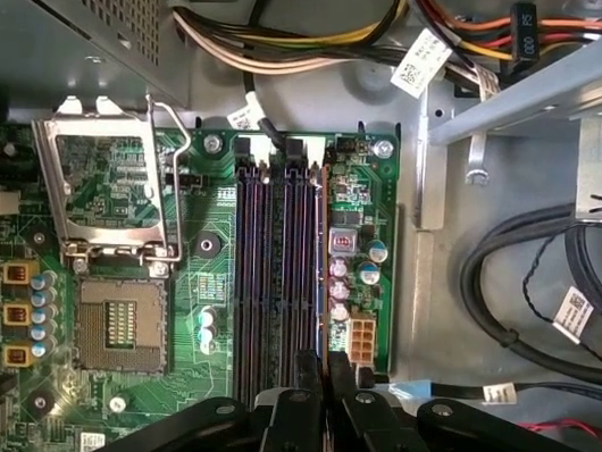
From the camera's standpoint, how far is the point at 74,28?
10.2cm

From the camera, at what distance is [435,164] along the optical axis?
0.641ft

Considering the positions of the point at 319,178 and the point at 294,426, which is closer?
the point at 294,426

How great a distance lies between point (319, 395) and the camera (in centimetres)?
11.9

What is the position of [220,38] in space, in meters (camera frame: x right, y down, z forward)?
(-0.033, -0.076, 0.181)

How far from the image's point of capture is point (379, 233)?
193 mm

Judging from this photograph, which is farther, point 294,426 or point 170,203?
point 170,203

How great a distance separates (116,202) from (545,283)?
0.648ft

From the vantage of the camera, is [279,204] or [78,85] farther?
[279,204]

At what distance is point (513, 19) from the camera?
0.165 m

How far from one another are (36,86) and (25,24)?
68 millimetres

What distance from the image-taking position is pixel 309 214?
0.187 m

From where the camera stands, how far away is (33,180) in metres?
0.193

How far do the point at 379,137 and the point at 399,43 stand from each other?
1.63 inches

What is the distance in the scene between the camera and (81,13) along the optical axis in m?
0.104

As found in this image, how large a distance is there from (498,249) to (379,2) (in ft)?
0.394

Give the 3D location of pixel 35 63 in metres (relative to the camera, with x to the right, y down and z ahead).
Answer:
(-0.077, -0.048, 0.128)
